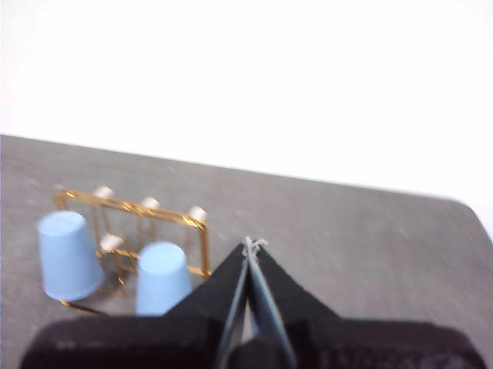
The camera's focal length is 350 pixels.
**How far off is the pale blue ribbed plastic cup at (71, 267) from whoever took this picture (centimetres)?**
47.4 centimetres

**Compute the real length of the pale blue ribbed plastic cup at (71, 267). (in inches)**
5.0 inches

